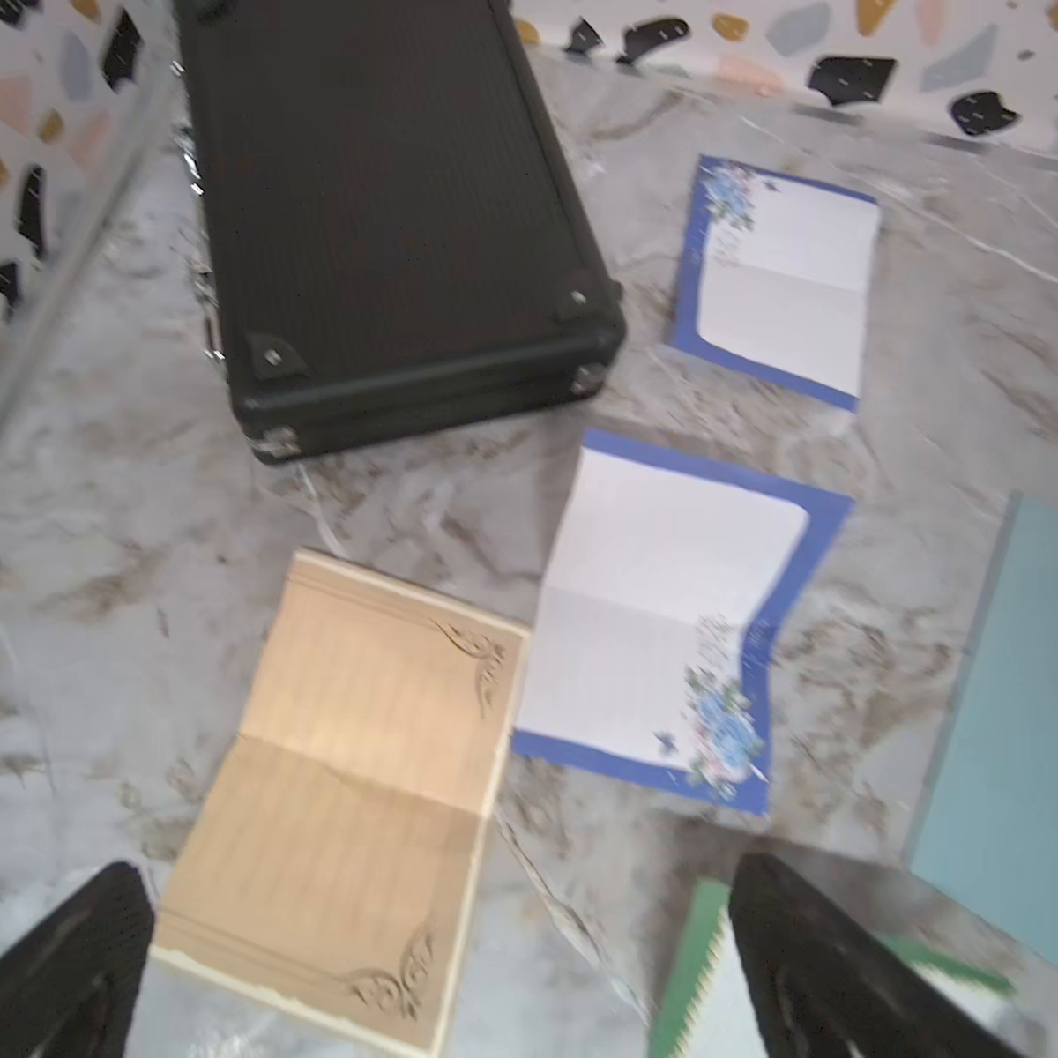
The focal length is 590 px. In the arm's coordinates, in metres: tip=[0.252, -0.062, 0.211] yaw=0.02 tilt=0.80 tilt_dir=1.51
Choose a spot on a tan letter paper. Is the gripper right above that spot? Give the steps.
Tan letter paper: at (367, 799)
Going straight down, the gripper lands at: (410, 808)
Offset right in the picture ≈ -0.021 m
Offset up in the picture ≈ 0.004 m
Picture right, in the arm's axes = (cos(yaw), sin(yaw)) = (cos(0.02), sin(0.02)) = (1.000, 0.020)
Picture up, in the arm's axes = (-sin(yaw), cos(yaw)) = (-0.020, 1.000)
Move = offset right * picture right + offset up * picture up = -0.021 * (1.000, 0.020) + 0.004 * (-0.020, 1.000) = (-0.021, 0.004) m
Target = tip + move = (0.252, -0.062) + (-0.021, 0.004) = (0.231, -0.058) m
Length of the move = sqrt((-0.021)^2 + 0.004^2) = 0.021 m
Lined up (within 0.02 m)? 0.021 >= 0.02, so no
